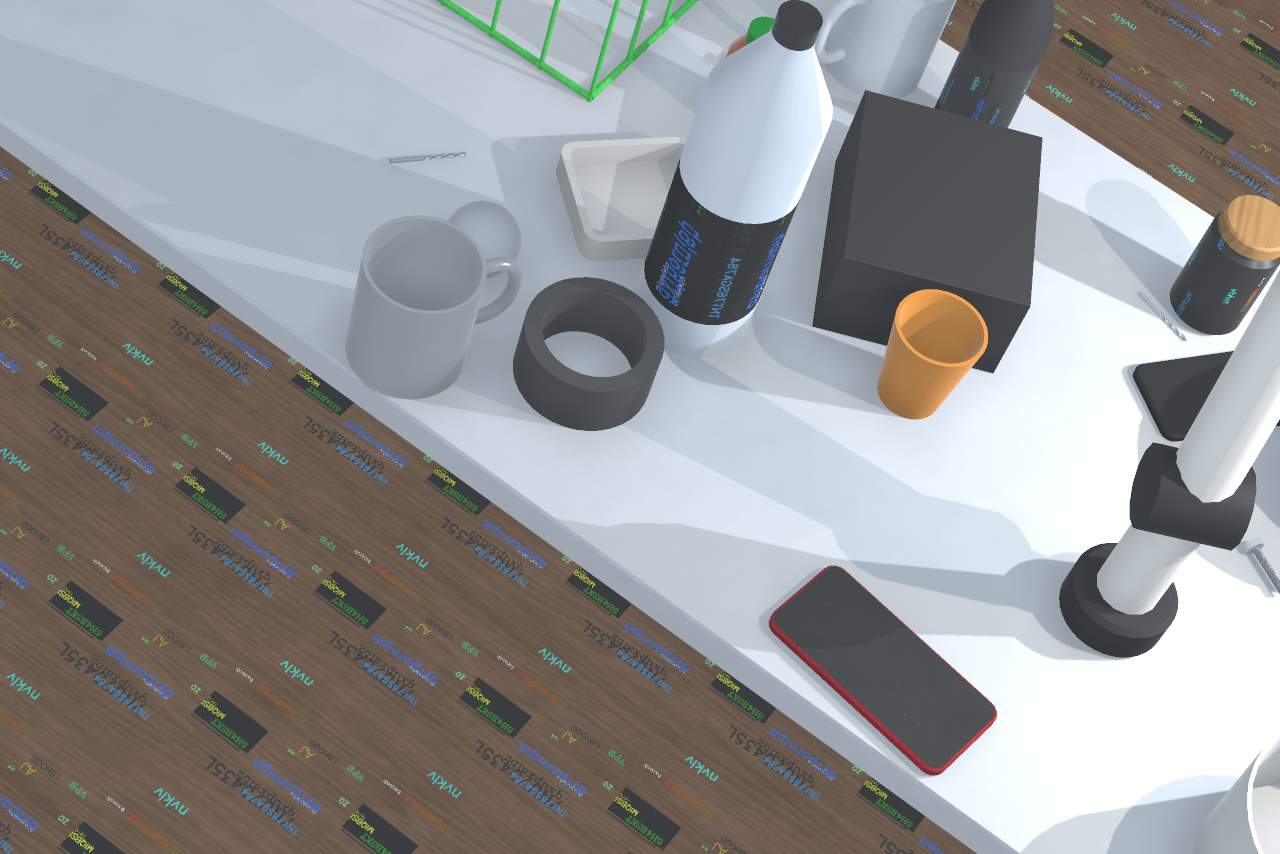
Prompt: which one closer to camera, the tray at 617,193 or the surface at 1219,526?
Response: the surface at 1219,526

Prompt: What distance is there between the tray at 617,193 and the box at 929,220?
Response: 0.24 m

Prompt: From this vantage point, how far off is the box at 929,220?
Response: 1.81 m

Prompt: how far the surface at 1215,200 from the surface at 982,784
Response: 1.52 m

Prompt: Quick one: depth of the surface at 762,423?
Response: 1.78 m

